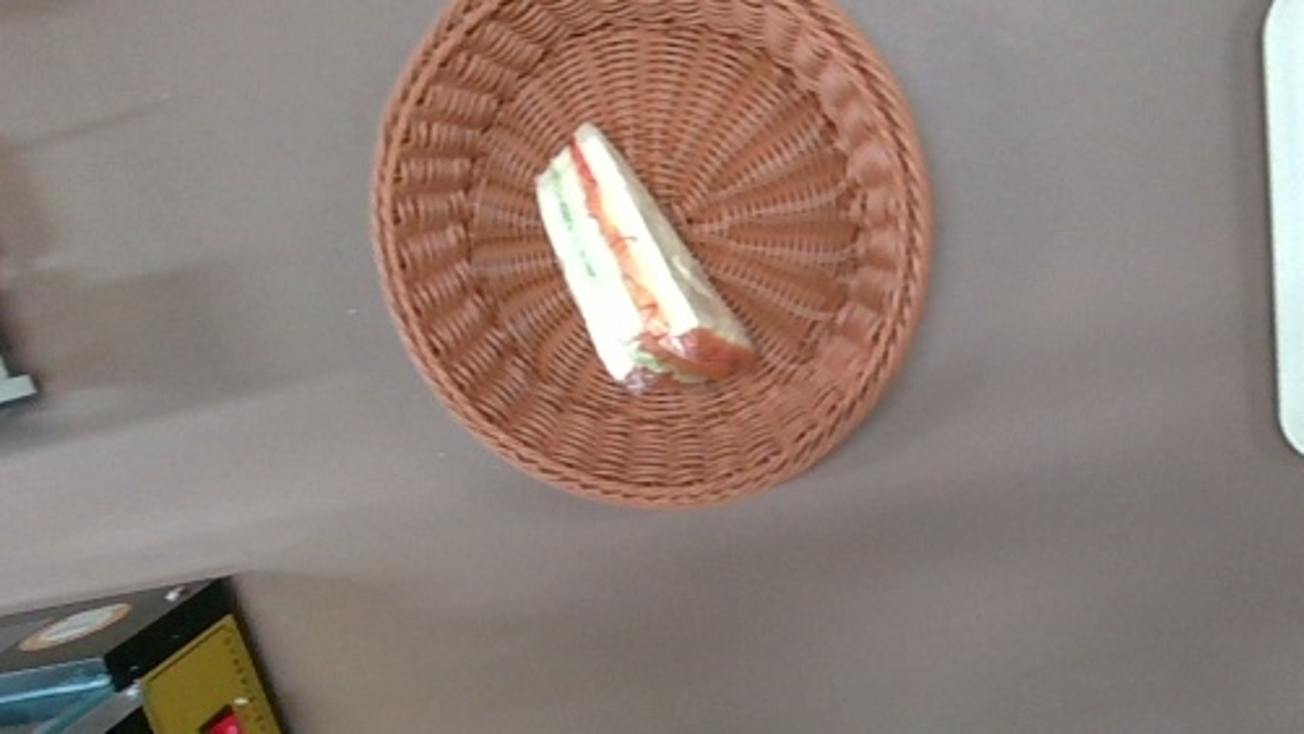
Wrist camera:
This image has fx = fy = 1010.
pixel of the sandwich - [638, 269]
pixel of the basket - [451, 347]
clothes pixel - no clothes in this image
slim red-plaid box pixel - not in frame
